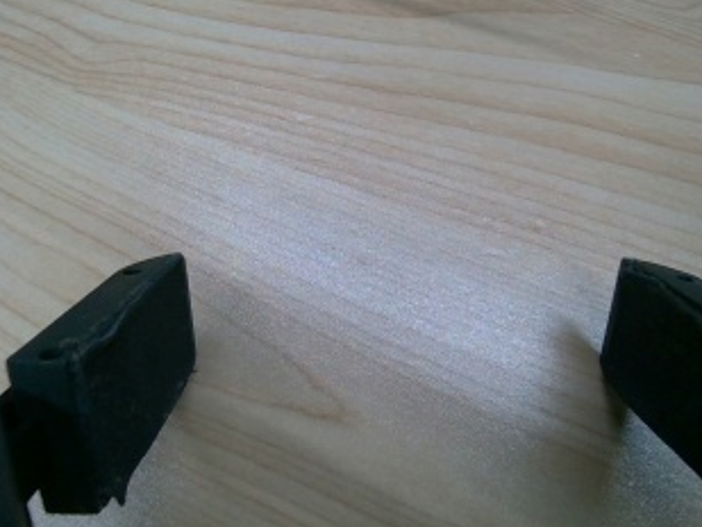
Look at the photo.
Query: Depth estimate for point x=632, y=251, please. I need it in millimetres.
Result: roughly 111 millimetres
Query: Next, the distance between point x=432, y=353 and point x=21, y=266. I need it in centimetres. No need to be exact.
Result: roughly 9 centimetres
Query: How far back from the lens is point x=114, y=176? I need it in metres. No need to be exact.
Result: roughly 0.12 metres
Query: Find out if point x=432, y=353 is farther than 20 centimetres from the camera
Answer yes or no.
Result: no
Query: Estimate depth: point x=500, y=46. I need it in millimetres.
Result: roughly 141 millimetres
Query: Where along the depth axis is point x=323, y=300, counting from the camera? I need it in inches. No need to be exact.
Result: roughly 4 inches
